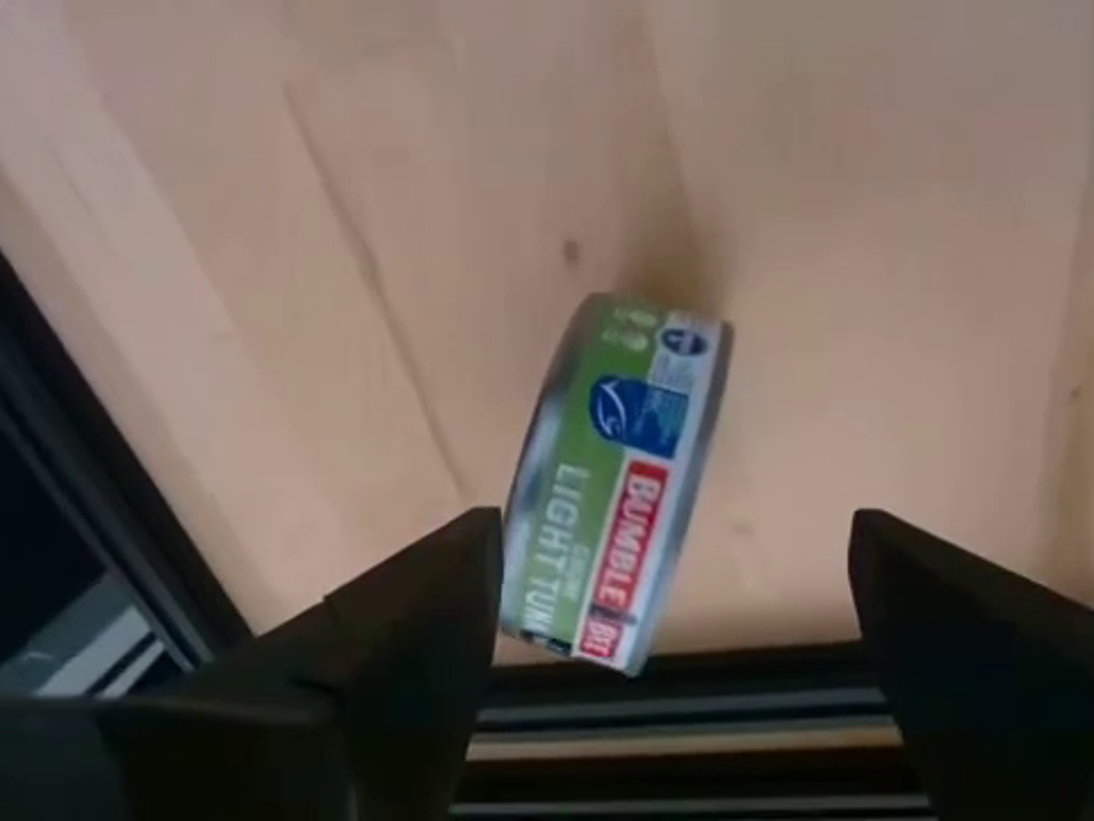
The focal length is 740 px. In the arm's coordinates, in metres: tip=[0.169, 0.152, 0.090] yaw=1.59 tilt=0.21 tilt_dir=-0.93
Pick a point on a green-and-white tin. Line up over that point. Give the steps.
Green-and-white tin: pixel (614, 457)
Spot straight below the gripper: (706, 416)
Error right in the picture ≈ -0.017 m
Error up in the picture ≈ -0.006 m
Picture right, in the arm's axes = (cos(yaw), sin(yaw)) = (cos(1.59), sin(1.59)) = (-0.019, 1.000)
Picture up, in the arm's axes = (-sin(yaw), cos(yaw)) = (-1.000, -0.019)
Move = error right · picture right + error up · picture up = -0.017 · (-0.019, 1.000) + (-0.006) · (-1.000, -0.019) = (0.006, -0.017) m
Target = tip + move = (0.169, 0.152) + (0.006, -0.017) = (0.175, 0.135) m
Length of the move = √(0.006² + (-0.017)²) = 0.018 m
Lined up to begin with (within 0.02 m)? 0.018 < 0.02, so yes
